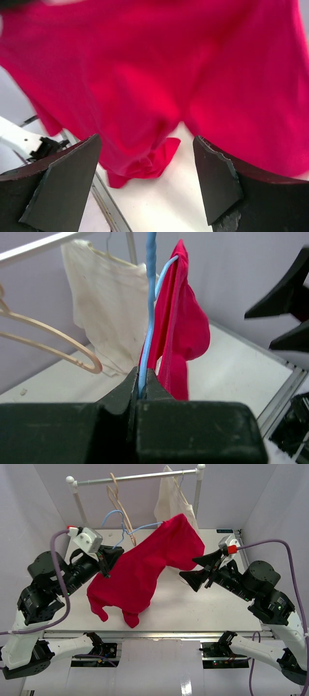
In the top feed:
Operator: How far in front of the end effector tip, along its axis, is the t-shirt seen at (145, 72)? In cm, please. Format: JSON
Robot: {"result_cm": 12.2}
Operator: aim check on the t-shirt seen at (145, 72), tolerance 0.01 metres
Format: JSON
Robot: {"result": false}
